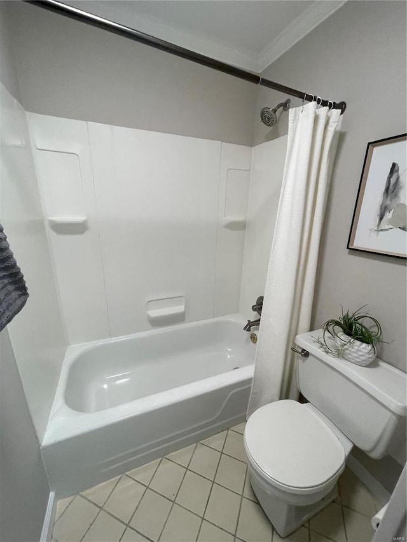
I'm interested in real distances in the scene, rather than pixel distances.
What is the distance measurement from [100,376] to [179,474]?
0.86 metres

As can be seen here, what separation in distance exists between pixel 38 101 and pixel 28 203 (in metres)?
0.61

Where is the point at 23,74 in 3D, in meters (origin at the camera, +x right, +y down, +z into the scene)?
(-0.96, -1.05, 1.17)

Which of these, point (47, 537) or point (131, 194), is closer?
point (47, 537)

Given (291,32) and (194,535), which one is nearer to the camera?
(194,535)

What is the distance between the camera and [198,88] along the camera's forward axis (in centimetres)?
153

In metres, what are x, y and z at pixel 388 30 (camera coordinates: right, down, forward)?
(0.79, -1.03, 0.94)

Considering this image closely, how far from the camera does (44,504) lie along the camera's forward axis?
95 cm

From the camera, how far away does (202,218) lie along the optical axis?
177 centimetres

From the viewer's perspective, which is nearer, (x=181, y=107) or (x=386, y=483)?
(x=386, y=483)

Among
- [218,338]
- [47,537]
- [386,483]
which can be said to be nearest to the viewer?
[47,537]

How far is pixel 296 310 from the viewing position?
4.13ft

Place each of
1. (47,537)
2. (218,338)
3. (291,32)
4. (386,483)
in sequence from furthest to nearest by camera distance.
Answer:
(218,338) → (291,32) → (386,483) → (47,537)

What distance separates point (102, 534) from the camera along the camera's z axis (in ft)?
3.17

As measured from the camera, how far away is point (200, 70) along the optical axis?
1.50 meters

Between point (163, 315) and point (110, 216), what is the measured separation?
860mm

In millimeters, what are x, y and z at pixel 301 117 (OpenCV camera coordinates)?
(473, -738, 1056)

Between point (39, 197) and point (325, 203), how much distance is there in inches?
65.7

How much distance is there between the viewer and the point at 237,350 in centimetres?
204

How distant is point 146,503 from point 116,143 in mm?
2008

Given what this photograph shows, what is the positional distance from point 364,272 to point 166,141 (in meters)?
1.47

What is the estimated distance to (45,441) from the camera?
0.96 metres

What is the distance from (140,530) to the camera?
982mm
